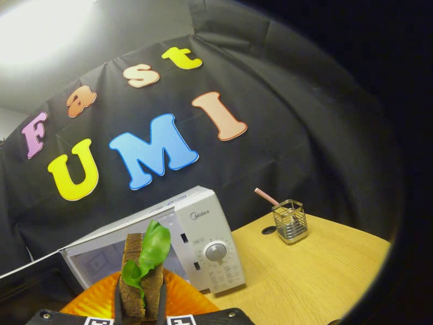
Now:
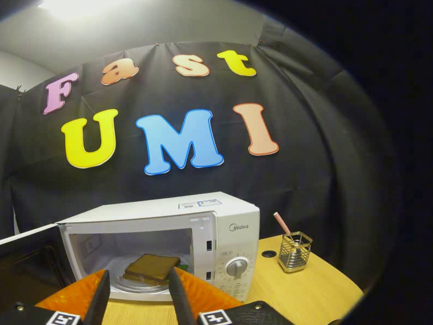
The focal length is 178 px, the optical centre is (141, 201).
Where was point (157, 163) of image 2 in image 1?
[139, 177]
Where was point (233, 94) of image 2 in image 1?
[187, 90]
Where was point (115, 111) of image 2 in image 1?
[88, 140]
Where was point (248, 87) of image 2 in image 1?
[199, 78]
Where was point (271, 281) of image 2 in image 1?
[274, 257]
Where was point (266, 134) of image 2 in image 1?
[230, 117]
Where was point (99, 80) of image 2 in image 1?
[66, 114]
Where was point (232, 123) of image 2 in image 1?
[195, 118]
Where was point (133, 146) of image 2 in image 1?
[113, 167]
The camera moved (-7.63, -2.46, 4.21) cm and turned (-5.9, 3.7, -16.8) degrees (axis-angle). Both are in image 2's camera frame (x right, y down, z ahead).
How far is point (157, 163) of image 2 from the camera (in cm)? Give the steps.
Same point in image 1: (139, 177)
Lens distortion: too large to triangulate
Depth by eye ≈ 72.7 cm
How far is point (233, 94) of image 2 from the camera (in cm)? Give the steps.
Same point in image 1: (187, 90)
Lens distortion: too large to triangulate
Depth by eye ≈ 59.7 cm
